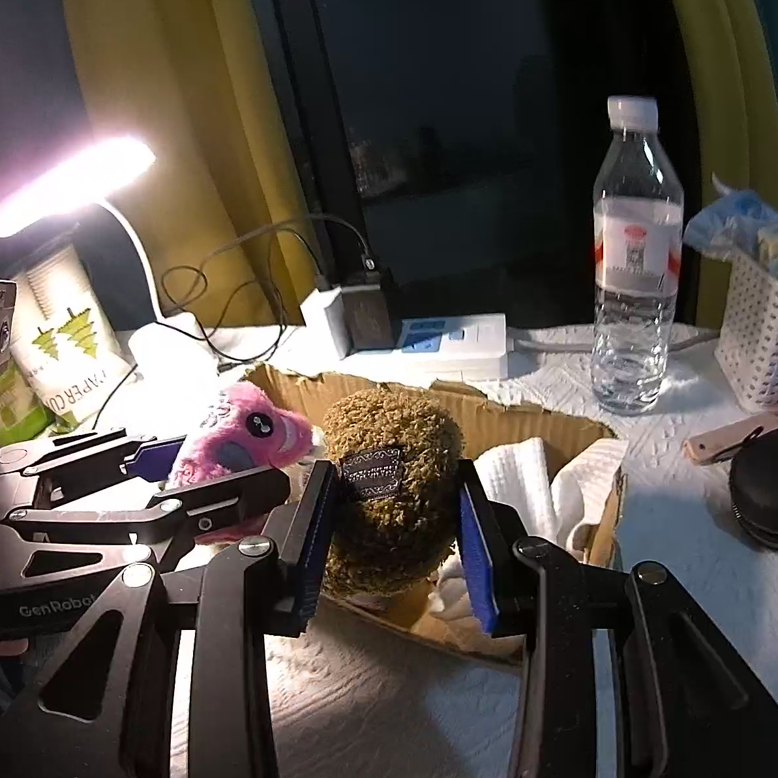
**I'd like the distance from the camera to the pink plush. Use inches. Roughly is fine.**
That's 6 inches.

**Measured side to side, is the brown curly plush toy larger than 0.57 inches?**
yes

